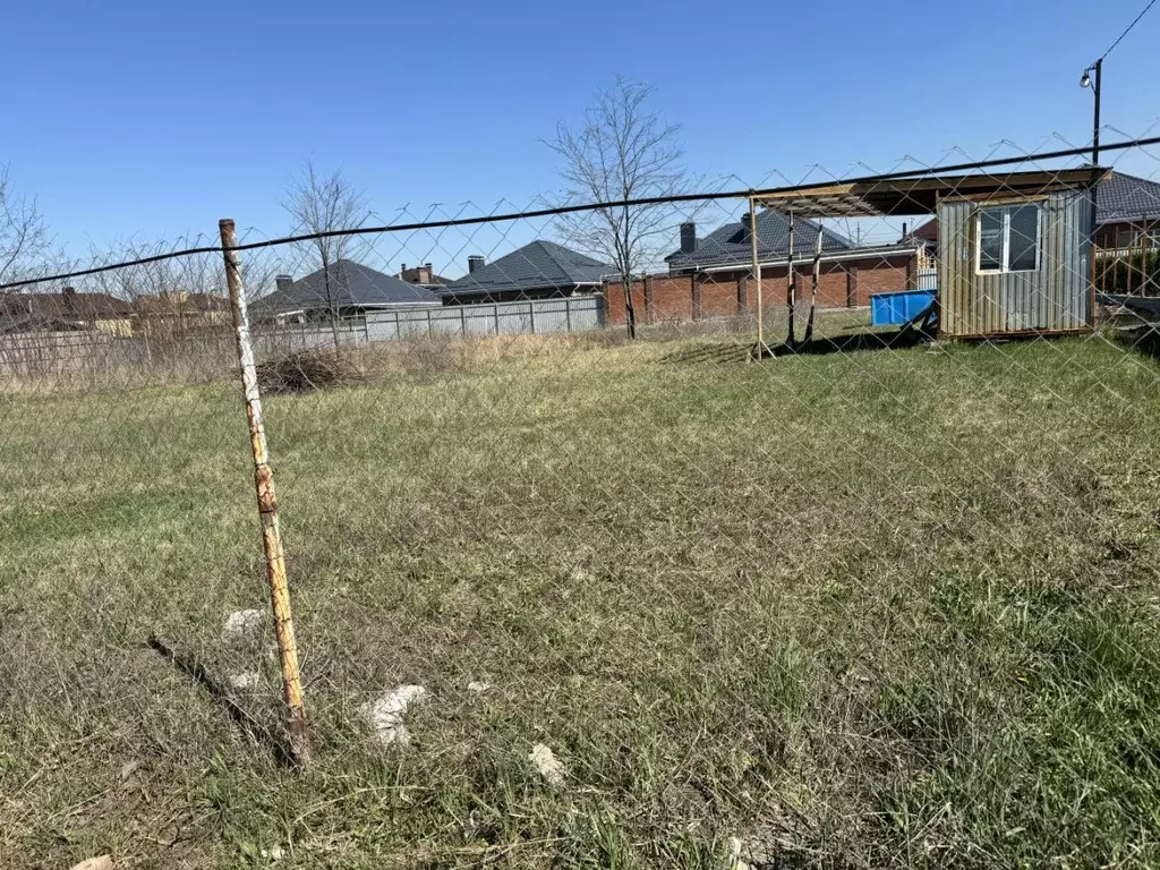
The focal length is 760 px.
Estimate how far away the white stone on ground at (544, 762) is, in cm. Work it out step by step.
Opposite edges: (533, 746), (563, 783)
Physical span ≈ 14.1 cm
Span in pixels = √((563 − 533)² + (783 − 746)²) = 48 px
Distance from the camera = focal length × physical span ÷ span in pixels = 760 × 14.1 ÷ 48 = 223.2 cm
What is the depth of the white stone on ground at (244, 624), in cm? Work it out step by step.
Opposite edges: (223, 626), (266, 618)
Physical span ≈ 19.8 cm
Span in pixels = √((266 − 223)² + (626 − 618)²) = 44 px
Distance from the camera = focal length × physical span ÷ span in pixels = 760 × 19.8 ÷ 44 = 342.0 cm
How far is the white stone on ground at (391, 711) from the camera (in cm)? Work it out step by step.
Opposite edges: (423, 687), (381, 744)
Physical span ≈ 23.9 cm
Span in pixels = √((423 − 381)² + (744 − 687)²) = 71 px
Distance from the camera = focal length × physical span ÷ span in pixels = 760 × 23.9 ÷ 71 = 255.8 cm
